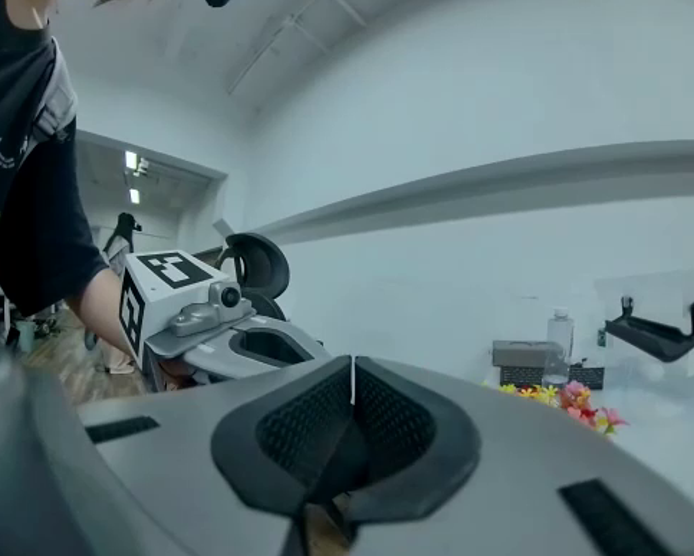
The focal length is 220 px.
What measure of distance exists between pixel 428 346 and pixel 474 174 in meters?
0.80

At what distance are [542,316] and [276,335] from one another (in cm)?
94.2

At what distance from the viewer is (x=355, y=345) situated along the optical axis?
4.144 ft

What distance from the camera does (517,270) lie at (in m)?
0.72

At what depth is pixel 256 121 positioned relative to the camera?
217.5 cm

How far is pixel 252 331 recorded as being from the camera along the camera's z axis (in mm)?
173

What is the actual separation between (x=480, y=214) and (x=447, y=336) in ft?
1.84

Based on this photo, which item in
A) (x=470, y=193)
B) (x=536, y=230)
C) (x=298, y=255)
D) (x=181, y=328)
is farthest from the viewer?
(x=298, y=255)

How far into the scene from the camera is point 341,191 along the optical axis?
117.8 centimetres

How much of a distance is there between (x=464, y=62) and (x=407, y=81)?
0.33 m

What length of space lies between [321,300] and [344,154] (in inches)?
37.82

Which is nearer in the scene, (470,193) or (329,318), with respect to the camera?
(470,193)

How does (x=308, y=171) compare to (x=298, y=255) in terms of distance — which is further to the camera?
(x=298, y=255)

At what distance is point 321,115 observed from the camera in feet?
4.45

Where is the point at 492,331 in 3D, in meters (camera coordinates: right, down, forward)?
(0.591, 0.232, 0.788)

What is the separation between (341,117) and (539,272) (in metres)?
1.43

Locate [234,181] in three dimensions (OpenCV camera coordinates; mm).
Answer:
(-1268, -1050, 2133)

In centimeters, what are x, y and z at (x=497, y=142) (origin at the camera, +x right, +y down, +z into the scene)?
(58.1, -50.4, 62.7)

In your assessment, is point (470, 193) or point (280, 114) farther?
point (280, 114)

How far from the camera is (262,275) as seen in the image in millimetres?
544

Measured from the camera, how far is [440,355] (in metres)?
0.93

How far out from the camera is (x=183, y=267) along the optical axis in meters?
0.17

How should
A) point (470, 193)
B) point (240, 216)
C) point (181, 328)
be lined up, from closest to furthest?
point (181, 328) → point (470, 193) → point (240, 216)
